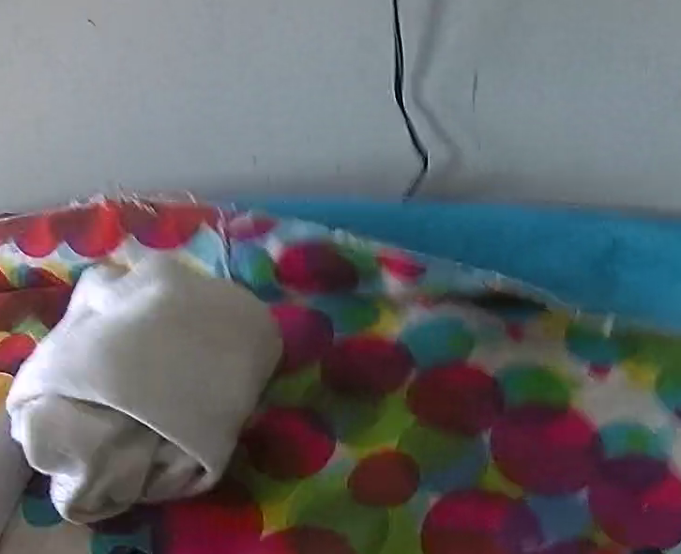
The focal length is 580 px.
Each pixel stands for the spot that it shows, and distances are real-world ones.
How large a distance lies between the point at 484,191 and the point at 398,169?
3.7cm

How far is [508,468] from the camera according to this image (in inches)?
5.39

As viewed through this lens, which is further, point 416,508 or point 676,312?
point 676,312

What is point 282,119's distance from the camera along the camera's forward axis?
0.232 metres

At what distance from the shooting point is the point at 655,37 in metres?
0.185

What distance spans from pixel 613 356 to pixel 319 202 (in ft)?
0.389

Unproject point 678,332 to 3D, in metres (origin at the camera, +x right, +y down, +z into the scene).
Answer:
(0.105, 0.014, 0.159)

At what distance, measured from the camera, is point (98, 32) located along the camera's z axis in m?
0.212

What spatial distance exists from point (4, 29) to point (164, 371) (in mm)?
195

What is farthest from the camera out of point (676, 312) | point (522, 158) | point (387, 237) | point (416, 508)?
point (522, 158)

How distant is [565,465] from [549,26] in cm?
15.4

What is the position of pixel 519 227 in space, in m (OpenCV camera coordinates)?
(0.063, -0.019, 0.201)

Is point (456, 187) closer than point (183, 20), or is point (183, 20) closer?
point (183, 20)

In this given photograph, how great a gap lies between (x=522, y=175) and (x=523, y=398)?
0.366 feet

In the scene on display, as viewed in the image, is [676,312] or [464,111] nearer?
[676,312]

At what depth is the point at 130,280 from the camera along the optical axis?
0.477ft

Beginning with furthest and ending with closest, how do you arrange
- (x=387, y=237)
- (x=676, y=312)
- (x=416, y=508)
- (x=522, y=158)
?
(x=522, y=158), (x=387, y=237), (x=676, y=312), (x=416, y=508)

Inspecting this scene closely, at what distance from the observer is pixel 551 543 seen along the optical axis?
0.119 metres

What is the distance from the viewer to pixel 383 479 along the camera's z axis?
0.457ft

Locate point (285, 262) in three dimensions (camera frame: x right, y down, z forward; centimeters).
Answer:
(-1.7, -0.5, 18.2)

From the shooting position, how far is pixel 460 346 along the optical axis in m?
0.171

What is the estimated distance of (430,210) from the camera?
0.211 meters

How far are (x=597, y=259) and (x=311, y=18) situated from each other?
135mm
